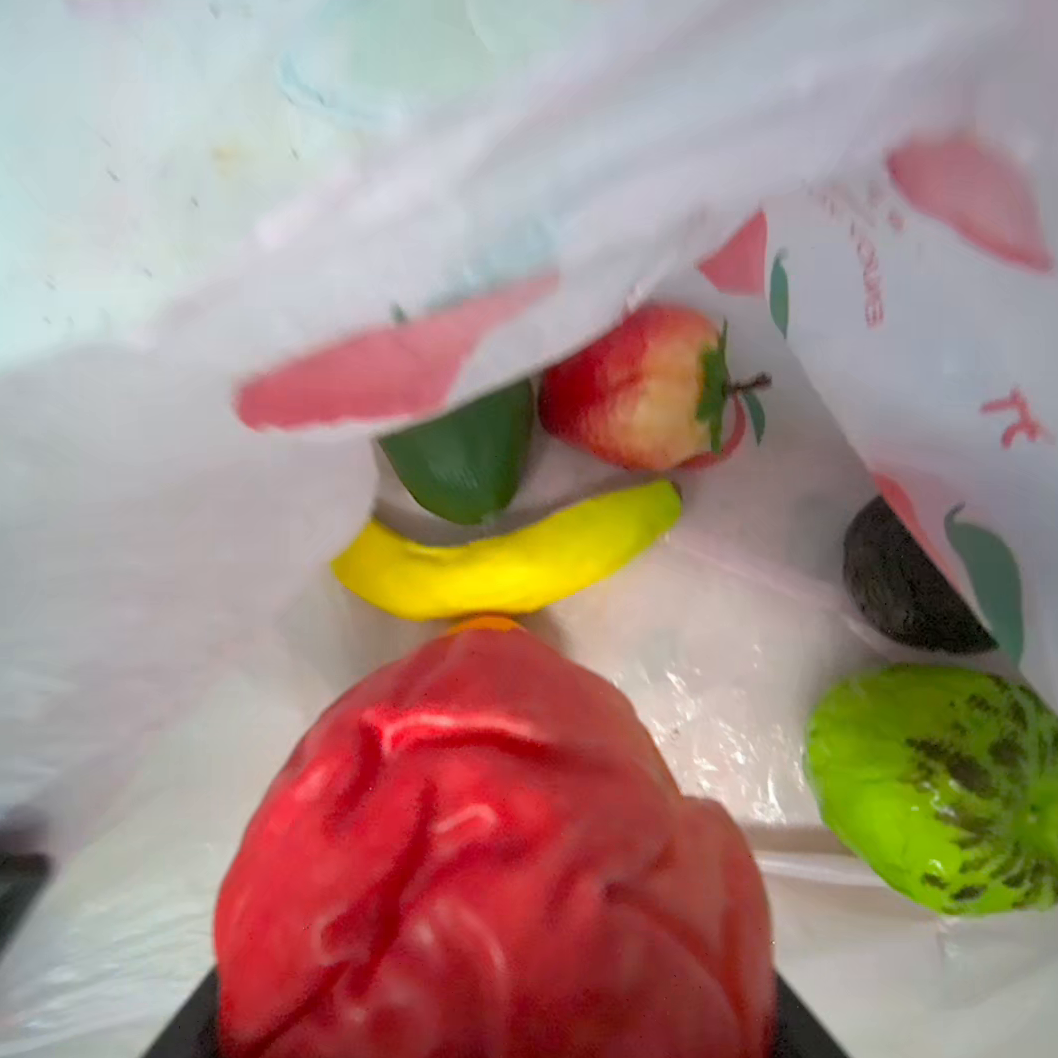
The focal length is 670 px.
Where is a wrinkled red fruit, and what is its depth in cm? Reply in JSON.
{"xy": [493, 919], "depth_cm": 6.8}
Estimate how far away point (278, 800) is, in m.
0.080
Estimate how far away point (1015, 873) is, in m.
0.193
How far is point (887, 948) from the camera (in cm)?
24.4
